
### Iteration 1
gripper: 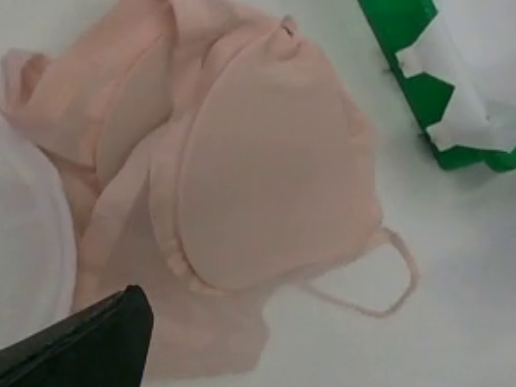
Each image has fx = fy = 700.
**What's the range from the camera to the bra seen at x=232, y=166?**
The distance between the camera and the bra seen at x=232, y=166 comes out to 33.2 centimetres.


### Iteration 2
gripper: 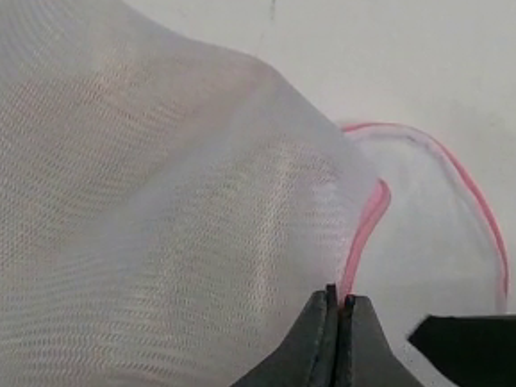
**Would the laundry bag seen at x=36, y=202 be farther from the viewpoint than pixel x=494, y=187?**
nope

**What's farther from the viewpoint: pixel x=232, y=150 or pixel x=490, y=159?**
Between pixel x=232, y=150 and pixel x=490, y=159, the greater distance from the camera belongs to pixel x=490, y=159.


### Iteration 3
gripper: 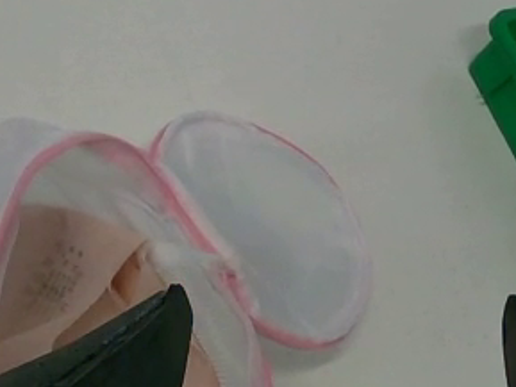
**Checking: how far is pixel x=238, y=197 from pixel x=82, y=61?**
Pixel x=238, y=197 and pixel x=82, y=61 sit about 12.8 centimetres from each other.

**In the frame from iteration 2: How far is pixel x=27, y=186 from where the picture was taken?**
Pixel x=27, y=186 lies at roughly 30.4 centimetres from the camera.


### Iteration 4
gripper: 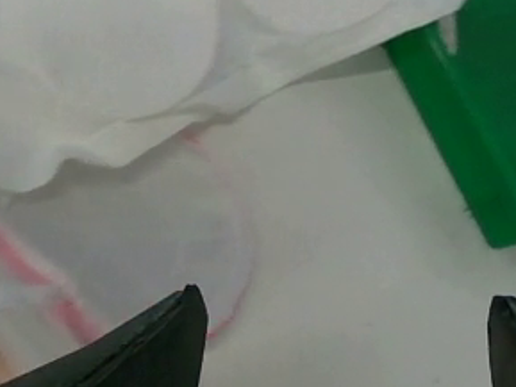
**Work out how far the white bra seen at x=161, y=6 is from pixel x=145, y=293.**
The distance separating the white bra seen at x=161, y=6 and pixel x=145, y=293 is roughly 18.1 centimetres.

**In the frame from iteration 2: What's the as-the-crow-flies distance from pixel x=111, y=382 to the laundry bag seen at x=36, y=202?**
distance from pixel x=111, y=382 to the laundry bag seen at x=36, y=202 is roughly 8.1 centimetres

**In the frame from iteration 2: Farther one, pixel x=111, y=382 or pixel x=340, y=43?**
Between pixel x=340, y=43 and pixel x=111, y=382, the one that lies farther from the camera is pixel x=340, y=43.

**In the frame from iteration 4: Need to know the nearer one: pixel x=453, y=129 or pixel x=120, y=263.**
Comparing pixel x=453, y=129 and pixel x=120, y=263, the smaller distance from the camera belongs to pixel x=120, y=263.

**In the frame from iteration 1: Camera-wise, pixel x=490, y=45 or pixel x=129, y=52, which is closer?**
Of pixel x=490, y=45 and pixel x=129, y=52, the lower depth value goes to pixel x=129, y=52.

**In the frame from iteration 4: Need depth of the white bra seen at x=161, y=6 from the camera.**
Looking through the camera, the white bra seen at x=161, y=6 is about 45.9 centimetres away.

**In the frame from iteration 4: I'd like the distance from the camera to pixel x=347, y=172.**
Along the camera's viewing axis, pixel x=347, y=172 is 49.4 centimetres out.

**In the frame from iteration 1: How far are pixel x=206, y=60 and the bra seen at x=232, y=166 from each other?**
The real-world distance between pixel x=206, y=60 and the bra seen at x=232, y=166 is approximately 5.0 centimetres.

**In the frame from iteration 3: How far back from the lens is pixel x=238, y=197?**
Measured from the camera, pixel x=238, y=197 is 46.3 centimetres away.

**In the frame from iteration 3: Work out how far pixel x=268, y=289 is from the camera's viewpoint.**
The picture puts pixel x=268, y=289 at a depth of 44.4 centimetres.

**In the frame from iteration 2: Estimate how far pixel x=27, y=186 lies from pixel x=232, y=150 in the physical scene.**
A string stretched from pixel x=232, y=150 to pixel x=27, y=186 would measure 9.1 centimetres.

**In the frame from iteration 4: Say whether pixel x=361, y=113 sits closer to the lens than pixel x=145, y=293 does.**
nope

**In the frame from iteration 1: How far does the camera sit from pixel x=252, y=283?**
Pixel x=252, y=283 is at a depth of 36.9 centimetres.

